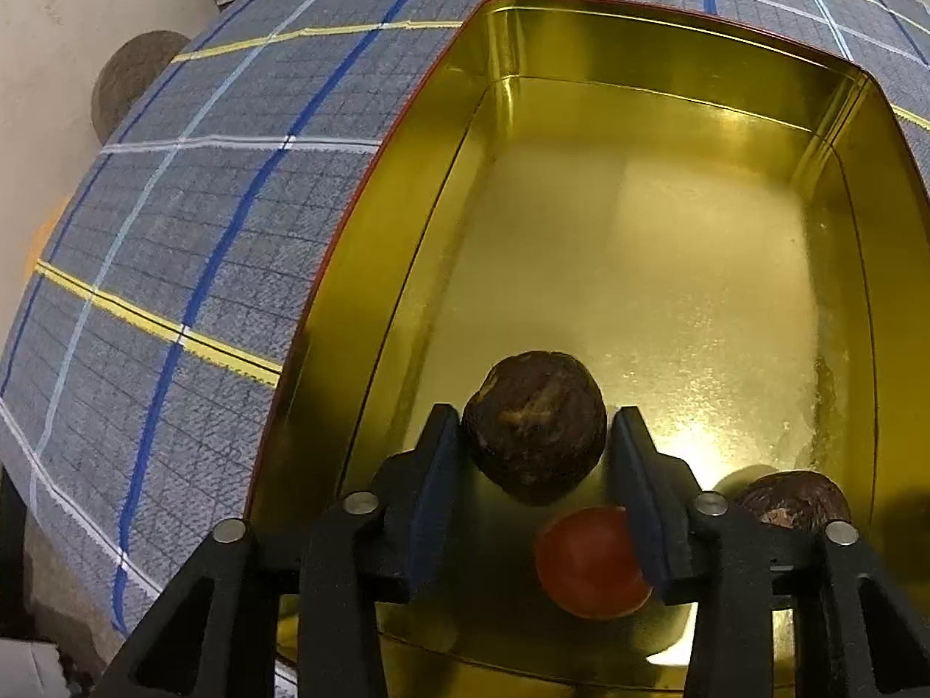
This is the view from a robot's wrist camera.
Hey, how wide's the brown fruit seen at (535, 427) in metres? Tell me briefly. To grasp the brown fruit seen at (535, 427), the gripper must open about 0.037 meters.
For this image, determine the depth of the gold tin seen at (921, 316). Measure in metres. Tell me briefly. The z-distance from the camera to the gold tin seen at (921, 316) is 0.106 meters.
How far back from the lens is the tomato seen at (591, 562) in metres? Tell me briefly. The range from the camera to the tomato seen at (591, 562) is 0.089 meters.
